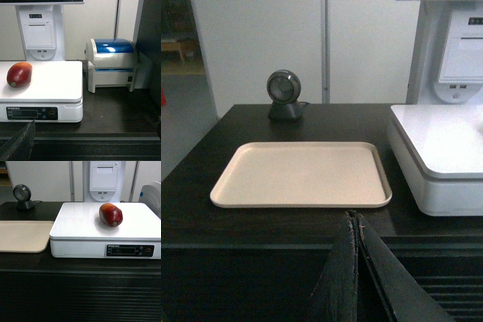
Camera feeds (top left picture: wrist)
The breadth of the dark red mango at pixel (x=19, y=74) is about 6.2 centimeters.
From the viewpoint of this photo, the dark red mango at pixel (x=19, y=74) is 38.3 centimeters away.
